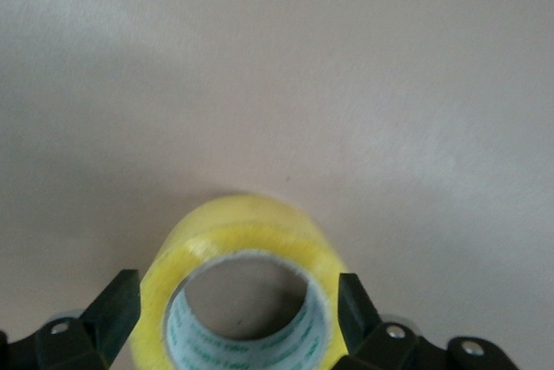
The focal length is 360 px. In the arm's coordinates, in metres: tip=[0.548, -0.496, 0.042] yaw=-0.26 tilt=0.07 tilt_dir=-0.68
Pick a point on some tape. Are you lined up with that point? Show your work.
Tape: at (239, 226)
Going straight down, the gripper lands at: (239, 255)
Gap right in the picture ≈ 0.001 m
Gap up in the picture ≈ 0.033 m
Picture right, in the arm's axes = (cos(yaw), sin(yaw)) = (cos(-0.26), sin(-0.26)) = (0.966, -0.257)
Picture up, in the arm's axes = (-sin(yaw), cos(yaw)) = (0.257, 0.966)
Move = gap right × picture right + gap up × picture up = 0.001 × (0.966, -0.257) + 0.033 × (0.257, 0.966) = (0.009, 0.032) m
Goal = tip + move = (0.548, -0.496) + (0.009, 0.032) = (0.557, -0.464) m
Length of the move = √(0.009² + 0.032²) = 0.033 m
Lined up (within 0.02 m)? 0.033 ≥ 0.02, so no
